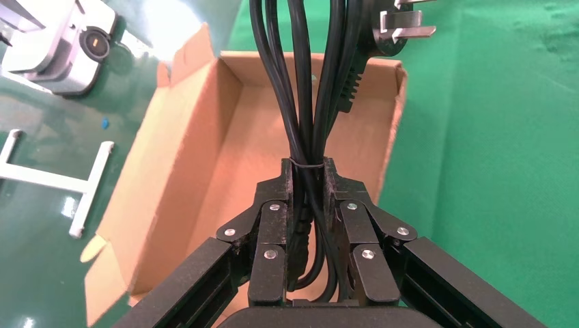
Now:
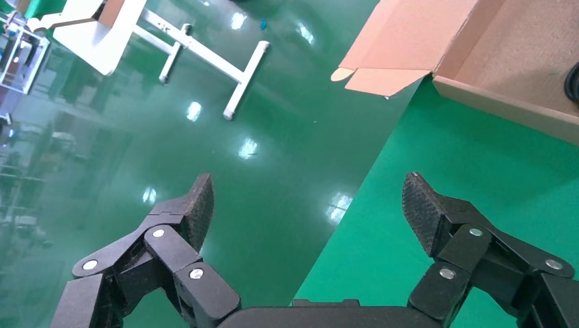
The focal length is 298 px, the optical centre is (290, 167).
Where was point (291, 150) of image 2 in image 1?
hidden
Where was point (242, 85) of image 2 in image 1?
[87, 195]
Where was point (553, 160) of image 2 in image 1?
out of view
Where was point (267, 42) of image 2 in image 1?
[111, 142]
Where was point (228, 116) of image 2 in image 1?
[76, 235]
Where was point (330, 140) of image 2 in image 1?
hidden
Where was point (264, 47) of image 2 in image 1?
[109, 148]
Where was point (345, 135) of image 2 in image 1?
hidden
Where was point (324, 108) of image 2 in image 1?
hidden
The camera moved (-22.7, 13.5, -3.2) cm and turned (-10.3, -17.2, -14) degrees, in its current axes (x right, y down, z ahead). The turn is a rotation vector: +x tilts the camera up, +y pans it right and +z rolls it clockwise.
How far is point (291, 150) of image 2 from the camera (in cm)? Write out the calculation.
Same point in image 1: hidden, so can't triangulate
Depth by eye ≈ 146.8 cm
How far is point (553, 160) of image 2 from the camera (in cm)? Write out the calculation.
Same point in image 1: out of view, so can't triangulate
Depth by eye ≈ 28.7 cm
